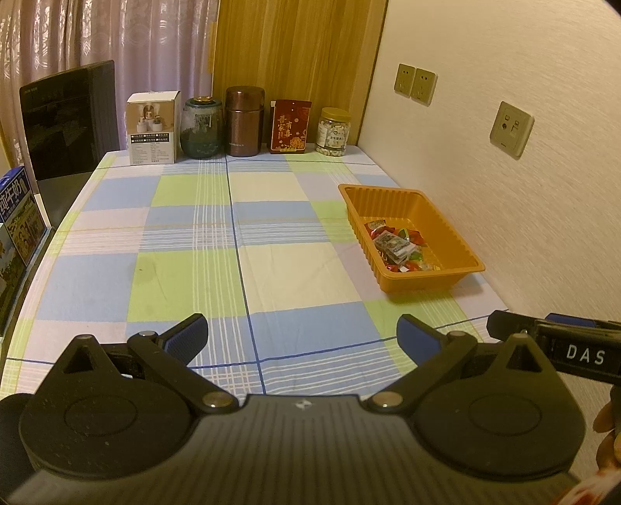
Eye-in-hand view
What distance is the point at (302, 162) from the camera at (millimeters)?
813 mm
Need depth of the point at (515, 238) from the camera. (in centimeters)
43.8 cm
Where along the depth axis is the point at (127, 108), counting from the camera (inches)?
22.8 in
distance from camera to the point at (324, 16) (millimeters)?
663 mm
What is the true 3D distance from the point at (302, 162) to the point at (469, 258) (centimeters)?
53.1 cm
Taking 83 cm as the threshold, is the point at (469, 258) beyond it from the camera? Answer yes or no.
no
